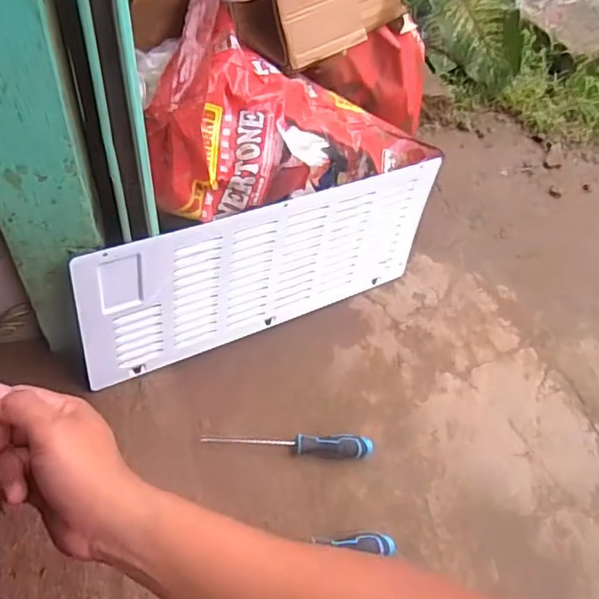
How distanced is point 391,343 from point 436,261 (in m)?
0.238

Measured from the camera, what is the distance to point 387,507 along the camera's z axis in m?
0.844

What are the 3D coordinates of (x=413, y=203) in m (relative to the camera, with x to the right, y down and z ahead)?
(0.191, -0.164, 0.981)

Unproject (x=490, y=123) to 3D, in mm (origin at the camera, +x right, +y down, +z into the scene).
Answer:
(481, -448, 1469)

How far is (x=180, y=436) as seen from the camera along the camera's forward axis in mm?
834

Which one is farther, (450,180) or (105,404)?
(450,180)

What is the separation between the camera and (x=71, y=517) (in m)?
0.351

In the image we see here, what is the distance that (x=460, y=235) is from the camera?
1.222m

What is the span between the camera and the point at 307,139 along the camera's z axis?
83.8 cm

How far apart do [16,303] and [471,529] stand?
724mm

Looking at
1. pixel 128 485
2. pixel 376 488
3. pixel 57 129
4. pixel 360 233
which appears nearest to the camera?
pixel 128 485

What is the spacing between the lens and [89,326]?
0.743 metres

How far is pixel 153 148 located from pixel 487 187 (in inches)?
36.00

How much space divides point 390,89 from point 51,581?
100.5 cm

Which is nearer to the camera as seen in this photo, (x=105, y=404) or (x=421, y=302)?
(x=105, y=404)

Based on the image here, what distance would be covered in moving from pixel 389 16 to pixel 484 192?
0.464 metres

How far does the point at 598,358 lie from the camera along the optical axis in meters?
1.076

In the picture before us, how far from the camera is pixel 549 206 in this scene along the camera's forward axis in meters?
1.305

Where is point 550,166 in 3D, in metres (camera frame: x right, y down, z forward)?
(0.596, -0.322, 1.401)

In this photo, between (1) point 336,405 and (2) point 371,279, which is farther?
(2) point 371,279

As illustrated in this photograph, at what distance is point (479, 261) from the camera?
1.192m

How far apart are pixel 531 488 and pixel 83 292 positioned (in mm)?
705

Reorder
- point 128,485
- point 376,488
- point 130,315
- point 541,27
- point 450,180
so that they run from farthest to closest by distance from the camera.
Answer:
point 541,27, point 450,180, point 376,488, point 130,315, point 128,485
